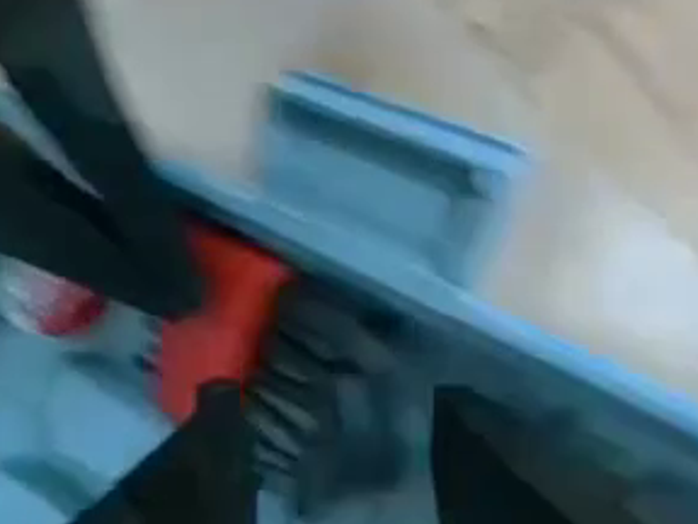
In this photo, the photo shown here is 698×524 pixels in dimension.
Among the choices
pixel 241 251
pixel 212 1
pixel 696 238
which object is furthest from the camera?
pixel 212 1

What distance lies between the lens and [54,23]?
10.8 cm

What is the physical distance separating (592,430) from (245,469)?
59 millimetres

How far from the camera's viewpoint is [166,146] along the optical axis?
16.8 cm

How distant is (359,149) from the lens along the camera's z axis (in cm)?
13.4

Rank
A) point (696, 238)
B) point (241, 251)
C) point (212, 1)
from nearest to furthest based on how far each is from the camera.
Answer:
point (696, 238), point (241, 251), point (212, 1)

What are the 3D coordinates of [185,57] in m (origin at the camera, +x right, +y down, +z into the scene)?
(-0.035, -0.044, 0.167)

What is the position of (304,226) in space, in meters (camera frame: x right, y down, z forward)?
(-0.008, -0.006, 0.137)

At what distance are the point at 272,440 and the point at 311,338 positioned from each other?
1.9cm

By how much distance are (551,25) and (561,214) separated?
31 mm

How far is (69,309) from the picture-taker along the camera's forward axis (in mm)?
160

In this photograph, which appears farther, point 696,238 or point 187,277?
point 187,277

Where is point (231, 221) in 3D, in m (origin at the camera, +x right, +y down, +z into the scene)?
(-0.021, -0.007, 0.141)

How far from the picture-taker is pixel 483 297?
5.22 inches

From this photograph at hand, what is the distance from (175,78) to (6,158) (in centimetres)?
6.0

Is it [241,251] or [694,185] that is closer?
[694,185]

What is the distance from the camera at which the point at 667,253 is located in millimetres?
121

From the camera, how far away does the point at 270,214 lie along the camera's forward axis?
0.138 metres

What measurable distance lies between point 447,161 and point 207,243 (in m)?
0.046

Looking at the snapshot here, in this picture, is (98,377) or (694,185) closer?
(694,185)

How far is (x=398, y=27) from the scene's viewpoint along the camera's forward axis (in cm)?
14.4

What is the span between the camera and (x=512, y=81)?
0.133 m

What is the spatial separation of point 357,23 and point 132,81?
0.186 feet
